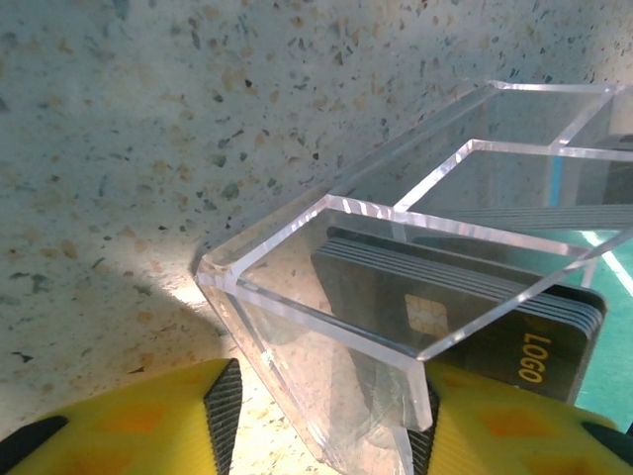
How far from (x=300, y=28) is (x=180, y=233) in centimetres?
4.5

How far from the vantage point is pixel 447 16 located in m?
0.09

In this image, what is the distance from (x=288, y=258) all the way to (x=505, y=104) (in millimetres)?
74

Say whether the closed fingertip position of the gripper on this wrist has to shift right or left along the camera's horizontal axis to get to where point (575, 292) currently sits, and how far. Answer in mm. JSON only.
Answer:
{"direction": "right", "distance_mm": 47}

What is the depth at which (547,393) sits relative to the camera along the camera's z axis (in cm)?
7.9

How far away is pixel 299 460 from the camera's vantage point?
0.14 metres

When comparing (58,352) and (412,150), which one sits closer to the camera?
(58,352)

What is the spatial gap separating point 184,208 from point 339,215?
0.111ft

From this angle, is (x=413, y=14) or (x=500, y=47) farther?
(x=500, y=47)

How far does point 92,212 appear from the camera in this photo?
6.5cm

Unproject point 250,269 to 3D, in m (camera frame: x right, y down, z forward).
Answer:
(-0.014, 0.007, 0.082)

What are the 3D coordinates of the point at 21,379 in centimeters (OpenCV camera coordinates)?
(-5.4, 2.6, 7.0)

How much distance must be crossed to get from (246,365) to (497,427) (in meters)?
0.06

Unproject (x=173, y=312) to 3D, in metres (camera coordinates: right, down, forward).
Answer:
(-0.031, 0.016, 0.082)

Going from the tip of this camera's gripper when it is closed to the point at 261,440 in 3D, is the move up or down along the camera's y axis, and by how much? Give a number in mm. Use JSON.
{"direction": "down", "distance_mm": 30}

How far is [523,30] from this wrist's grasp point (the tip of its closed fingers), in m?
0.11

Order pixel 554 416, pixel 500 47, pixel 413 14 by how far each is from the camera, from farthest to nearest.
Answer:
pixel 500 47 → pixel 413 14 → pixel 554 416

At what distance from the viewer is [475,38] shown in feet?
0.32

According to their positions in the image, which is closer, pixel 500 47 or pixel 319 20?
pixel 319 20

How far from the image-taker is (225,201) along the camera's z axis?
0.08 m

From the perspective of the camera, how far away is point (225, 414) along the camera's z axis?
0.263 ft

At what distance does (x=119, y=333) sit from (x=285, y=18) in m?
0.07

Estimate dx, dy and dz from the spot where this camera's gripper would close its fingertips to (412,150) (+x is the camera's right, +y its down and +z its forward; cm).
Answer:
(2.3, -5.6, 0.4)

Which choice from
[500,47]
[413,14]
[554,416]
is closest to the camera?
[554,416]

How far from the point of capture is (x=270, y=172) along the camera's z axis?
8.1 centimetres

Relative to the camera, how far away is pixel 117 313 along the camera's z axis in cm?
7.5

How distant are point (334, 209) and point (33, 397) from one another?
0.07 m
